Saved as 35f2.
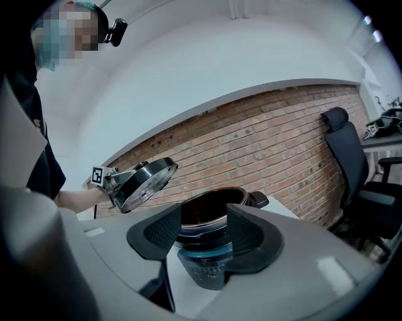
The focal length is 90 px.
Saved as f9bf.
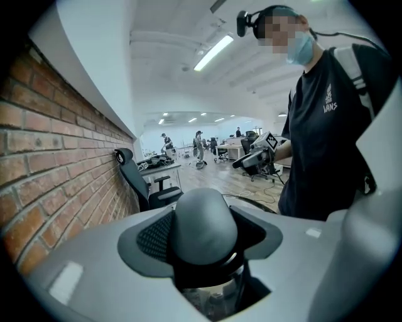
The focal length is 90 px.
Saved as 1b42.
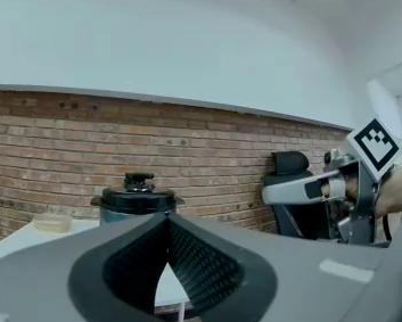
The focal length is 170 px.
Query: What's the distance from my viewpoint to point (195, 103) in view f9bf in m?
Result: Approximately 2.851 m.
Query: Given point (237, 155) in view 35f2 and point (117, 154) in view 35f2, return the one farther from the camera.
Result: Point (117, 154) in view 35f2.
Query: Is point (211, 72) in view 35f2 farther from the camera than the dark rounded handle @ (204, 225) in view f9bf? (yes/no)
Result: Yes.
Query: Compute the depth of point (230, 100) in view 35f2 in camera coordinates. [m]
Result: Approximately 0.550 m.
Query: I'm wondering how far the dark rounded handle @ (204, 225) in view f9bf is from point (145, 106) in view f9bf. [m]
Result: Approximately 3.127 m.
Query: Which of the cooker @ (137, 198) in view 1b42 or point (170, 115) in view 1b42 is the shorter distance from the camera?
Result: The cooker @ (137, 198) in view 1b42.
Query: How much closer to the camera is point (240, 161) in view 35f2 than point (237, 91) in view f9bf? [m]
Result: 2.629 m.
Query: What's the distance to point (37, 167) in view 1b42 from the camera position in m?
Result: Approximately 0.666 m.
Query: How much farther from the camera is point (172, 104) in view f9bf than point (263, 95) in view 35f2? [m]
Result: 2.009 m.
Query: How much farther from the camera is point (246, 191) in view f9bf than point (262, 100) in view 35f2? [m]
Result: 1.287 m.
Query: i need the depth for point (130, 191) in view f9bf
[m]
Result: Approximately 1.021 m.
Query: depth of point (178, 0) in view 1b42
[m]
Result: Approximately 0.913 m.
